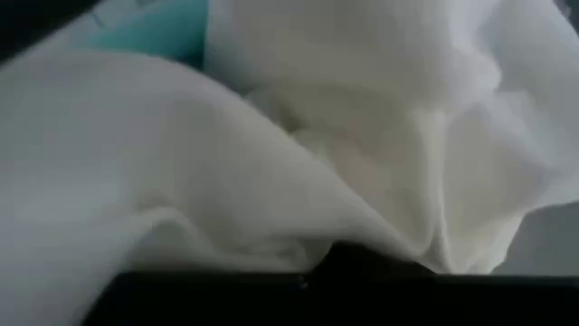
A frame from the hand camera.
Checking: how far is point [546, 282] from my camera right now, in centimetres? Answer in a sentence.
In this image, the depth of point [546, 282] is roughly 3.6 centimetres.
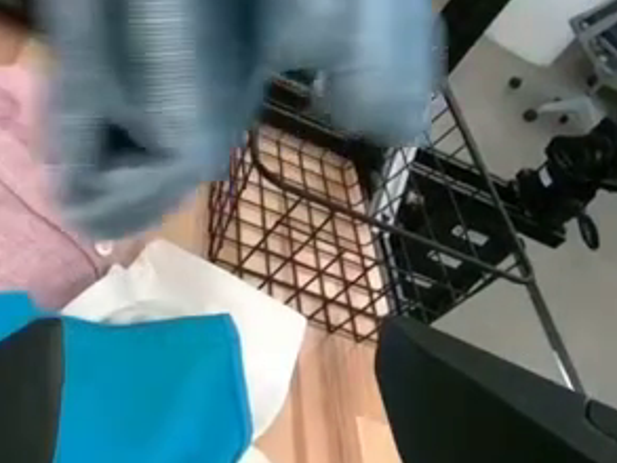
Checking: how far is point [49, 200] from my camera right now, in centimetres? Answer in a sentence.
In this image, the depth of point [49, 200] is roughly 47.4 centimetres.
